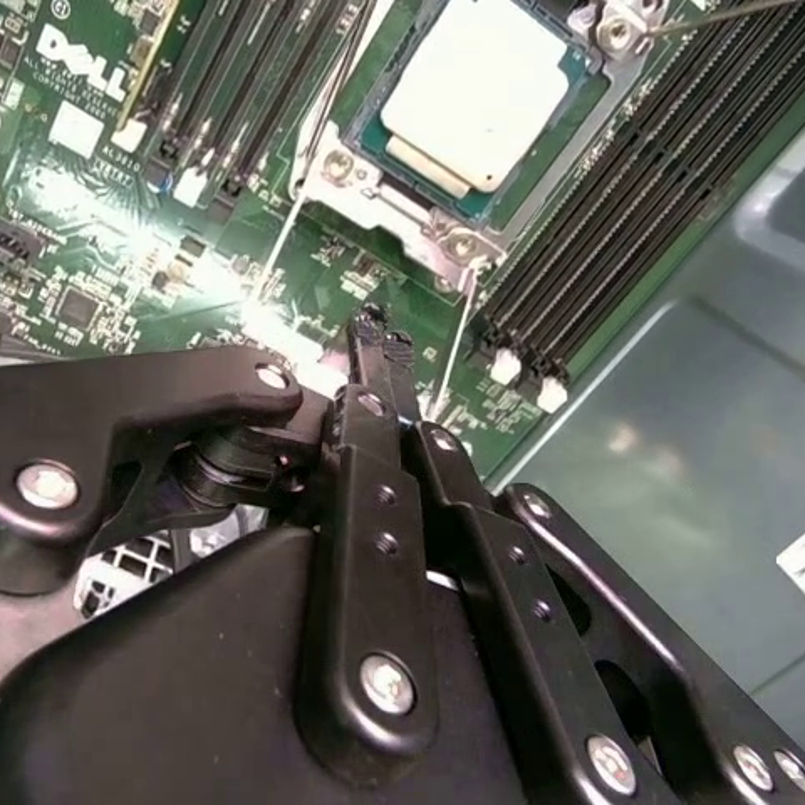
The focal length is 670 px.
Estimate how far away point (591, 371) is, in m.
0.23
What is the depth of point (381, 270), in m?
0.22
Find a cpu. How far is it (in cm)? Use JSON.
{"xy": [488, 93], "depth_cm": 18.7}
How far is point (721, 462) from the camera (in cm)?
17.2
